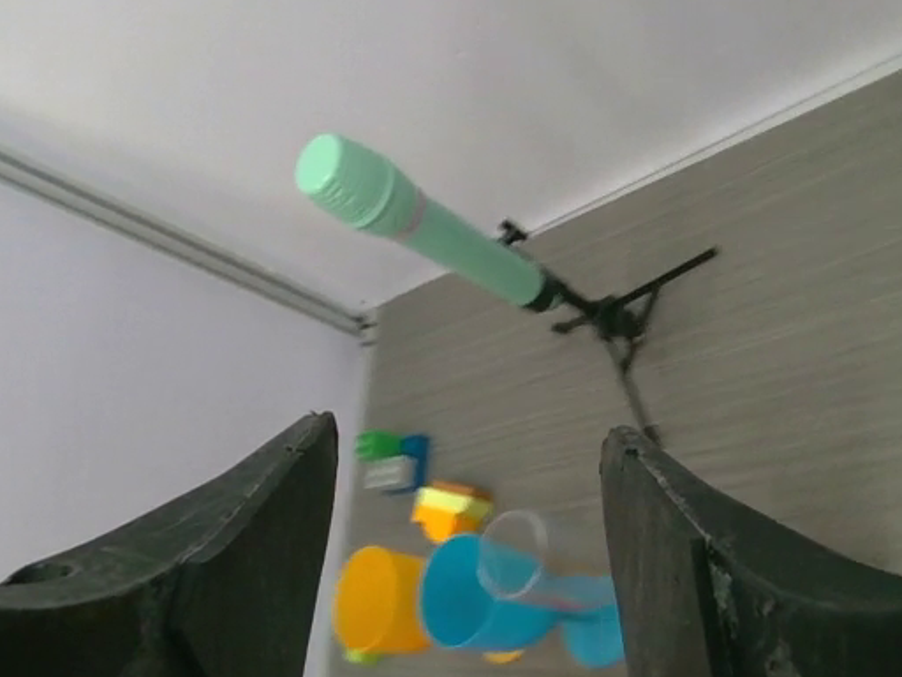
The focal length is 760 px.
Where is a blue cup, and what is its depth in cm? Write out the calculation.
Location: (446, 589)
Edge pixels: (428, 563), (516, 649)
Span in the image = √((516 − 428)² + (649 − 563)²) = 123 px
True span ≈ 9.2 cm
Distance = focal length × true span ÷ span in the image = 760 × 9.2 ÷ 123 = 56.8 cm
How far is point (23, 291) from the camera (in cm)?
83.2
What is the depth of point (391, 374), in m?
1.008
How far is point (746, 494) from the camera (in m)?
0.592
